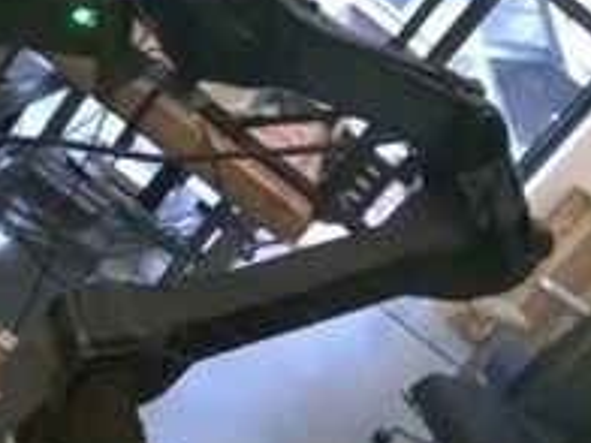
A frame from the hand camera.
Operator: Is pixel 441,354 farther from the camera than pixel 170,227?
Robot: Yes
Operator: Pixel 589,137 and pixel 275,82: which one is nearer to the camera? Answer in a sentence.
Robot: That would be pixel 275,82.
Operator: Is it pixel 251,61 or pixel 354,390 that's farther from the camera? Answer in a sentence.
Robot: Pixel 354,390 lies farther out.
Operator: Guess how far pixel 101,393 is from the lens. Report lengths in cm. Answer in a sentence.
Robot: The depth is 58 cm.
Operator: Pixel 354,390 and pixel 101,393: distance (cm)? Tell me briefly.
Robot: About 321 cm.
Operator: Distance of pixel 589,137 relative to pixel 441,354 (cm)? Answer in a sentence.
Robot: It comes to 118 cm.
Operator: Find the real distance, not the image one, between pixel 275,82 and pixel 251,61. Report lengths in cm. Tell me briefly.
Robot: Close to 2 cm.
